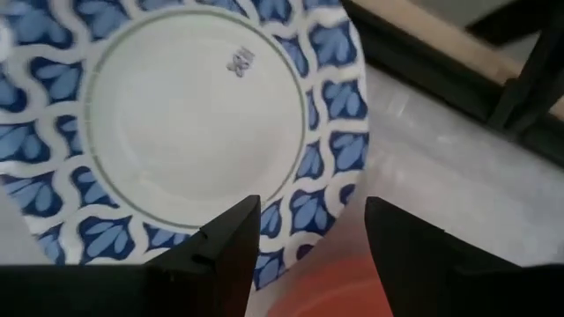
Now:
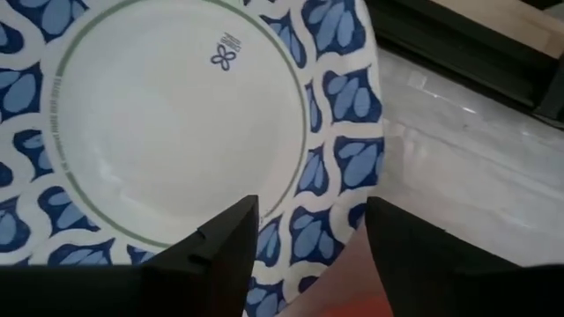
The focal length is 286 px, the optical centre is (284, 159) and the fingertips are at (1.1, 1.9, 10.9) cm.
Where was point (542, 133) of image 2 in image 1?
[493, 143]
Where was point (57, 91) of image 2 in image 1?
[93, 84]
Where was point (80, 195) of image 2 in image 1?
[104, 177]
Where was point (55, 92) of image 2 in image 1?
[91, 85]
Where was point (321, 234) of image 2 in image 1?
[317, 209]
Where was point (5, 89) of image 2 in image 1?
[53, 79]
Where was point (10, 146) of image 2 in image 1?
[51, 128]
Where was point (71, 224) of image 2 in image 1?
[96, 199]
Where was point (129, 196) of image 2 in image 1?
[147, 181]
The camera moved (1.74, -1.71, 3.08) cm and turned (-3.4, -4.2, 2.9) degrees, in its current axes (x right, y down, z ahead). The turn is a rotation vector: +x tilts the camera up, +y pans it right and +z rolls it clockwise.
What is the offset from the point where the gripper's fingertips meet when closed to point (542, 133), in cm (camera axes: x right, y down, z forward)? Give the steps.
Match in image 1: (493, 143)
Lens distortion: small
Without the rotation = (493, 143) rotated by (3.4, 4.2, -2.9) degrees = (527, 113)
Shift in y = 113 - 133 = -20 px
Pixels from centre = 113 - 159 = -46 px
Depth = (focal length * move down - pixels from centre * move ahead) / shift = (286 * (-1.71) - (-46) * 3.08) / (-20) = (-489.06 - (-141.68)) / (-20) = -347.38 / (-20) = 17.4 cm
Right of the camera: about 15.9 cm
Down from the camera: about -1.6 cm
Offset = (right, down, depth) - fingertips = (15.9, -1.6, 17.4) - (1.1, 1.9, 10.9) = (14.8, -3.5, 6.5) cm
If I closed now, would that point be between the fingertips? no
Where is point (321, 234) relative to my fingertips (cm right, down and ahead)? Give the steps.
Match in image 1: (317, 209)
Lens distortion: small
Without the rotation = (317, 209) rotated by (3.4, 4.2, -2.9) degrees = (340, 190)
Shift in y = 190 - 234 = -44 px
Pixels from centre = 190 - 159 = 31 px
Depth = (focal length * move down - pixels from centre * move ahead) / shift = (286 * (-1.71) - 31 * 3.08) / (-44) = (-489.06 - 95.48) / (-44) = -584.54 / (-44) = 13.3 cm
Right of the camera = (x - centre x) * depth / focal length = (321 - 284) * 13.3 / 286 = 1.7 cm
Down from the camera = (y - centre y) * depth / focal length = (234 - 159) * 13.3 / 286 = 3.5 cm
Offset = (right, down, depth) - fingertips = (1.7, 3.5, 13.3) - (1.1, 1.9, 10.9) = (0.6, 1.6, 2.4) cm
If I closed now, would that point be between the fingertips? no
